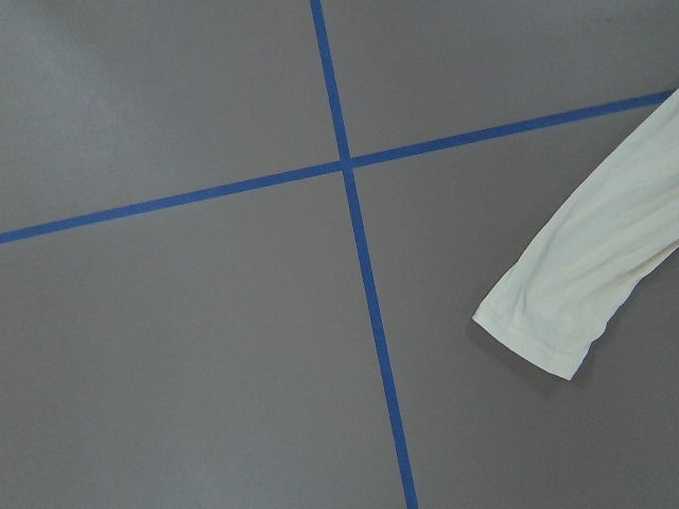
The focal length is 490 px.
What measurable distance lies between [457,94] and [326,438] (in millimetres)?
337

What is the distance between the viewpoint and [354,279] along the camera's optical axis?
1.490ft

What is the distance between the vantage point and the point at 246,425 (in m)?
0.455

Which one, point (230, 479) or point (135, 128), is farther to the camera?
point (135, 128)

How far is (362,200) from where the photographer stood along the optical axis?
1.504 feet

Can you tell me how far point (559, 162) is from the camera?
0.444m

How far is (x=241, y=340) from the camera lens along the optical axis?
46.1 cm

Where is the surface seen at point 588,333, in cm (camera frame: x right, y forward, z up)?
(21.4, 42.6, -6.6)

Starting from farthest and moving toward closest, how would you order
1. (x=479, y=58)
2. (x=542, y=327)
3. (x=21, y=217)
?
(x=21, y=217)
(x=479, y=58)
(x=542, y=327)

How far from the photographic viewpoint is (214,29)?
0.483 meters

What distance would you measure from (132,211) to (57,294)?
10.9cm

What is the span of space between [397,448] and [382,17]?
0.400 metres

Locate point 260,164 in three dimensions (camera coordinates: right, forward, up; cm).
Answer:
(-7.6, 47.0, 8.8)

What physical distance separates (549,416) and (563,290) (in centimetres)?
11.1

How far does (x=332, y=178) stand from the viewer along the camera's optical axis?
462mm

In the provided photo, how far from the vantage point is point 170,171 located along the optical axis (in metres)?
0.478

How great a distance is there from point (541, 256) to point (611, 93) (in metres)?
0.162

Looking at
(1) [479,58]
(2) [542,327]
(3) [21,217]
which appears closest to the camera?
(2) [542,327]

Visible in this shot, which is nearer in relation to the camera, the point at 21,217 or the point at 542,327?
the point at 542,327

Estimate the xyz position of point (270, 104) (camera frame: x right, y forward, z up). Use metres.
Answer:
(-0.067, 0.473, 0.147)

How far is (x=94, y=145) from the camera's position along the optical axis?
19.16 inches

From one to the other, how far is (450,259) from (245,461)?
264mm
